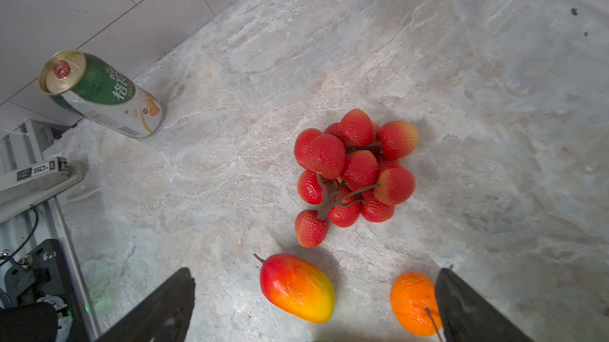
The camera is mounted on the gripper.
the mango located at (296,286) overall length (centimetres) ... 8.0
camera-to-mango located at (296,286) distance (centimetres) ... 22.8
